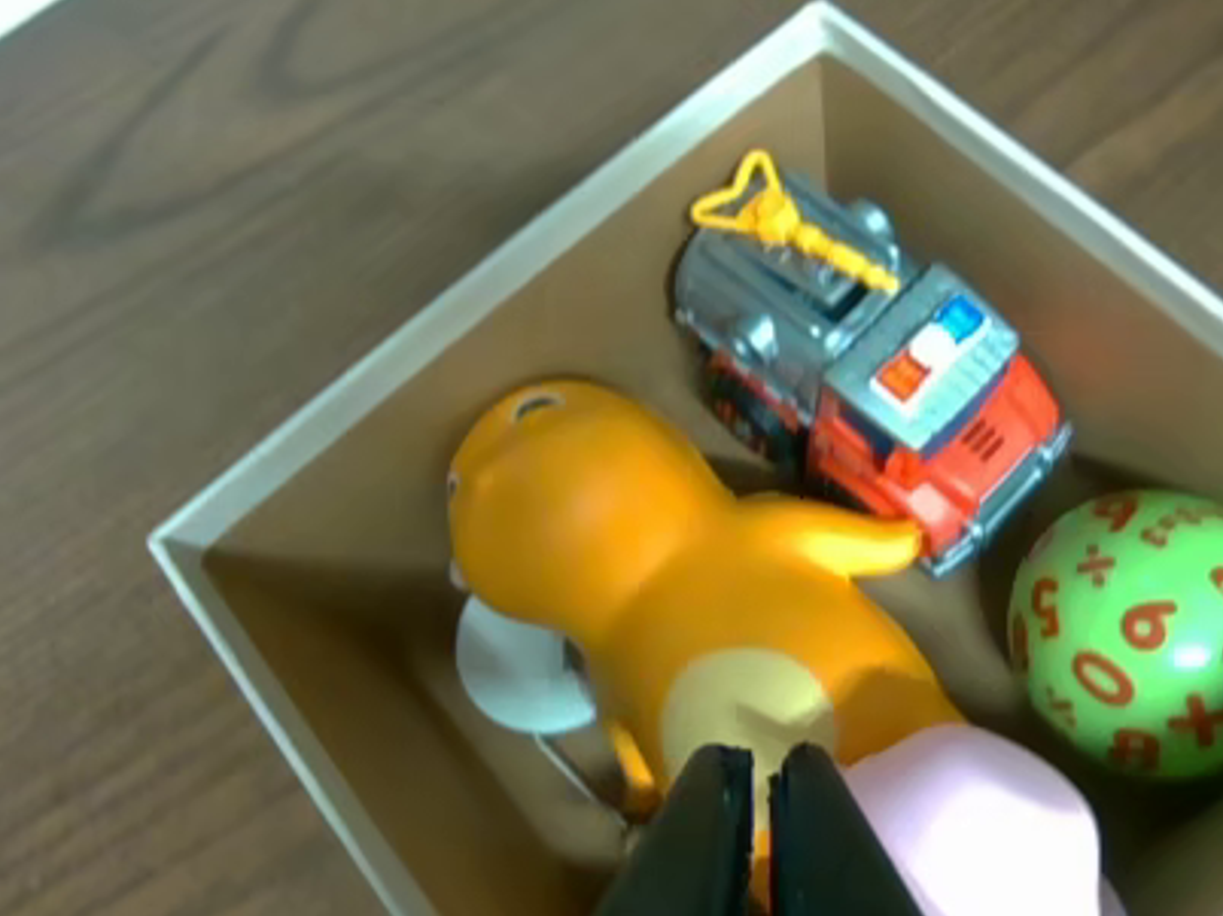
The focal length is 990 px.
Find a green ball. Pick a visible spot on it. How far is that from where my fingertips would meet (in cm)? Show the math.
Where the fingertips would meet: at (732, 799), depth ≈ 9.5 cm
Green ball: at (1157, 625), depth ≈ 20.8 cm
Ahead = object depth - fingertip depth = 20.8 - 9.5 = 11.3 cm
Right of the fingertips ≈ 8.9 cm
Down from the fingertips ≈ 0.3 cm
Total distance = √(ahead² + right² + down²) = √(11.3² + 8.9² + 0.3²) = 14.4 cm
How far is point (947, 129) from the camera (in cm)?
21.2
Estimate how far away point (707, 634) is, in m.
0.211
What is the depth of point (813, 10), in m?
0.220
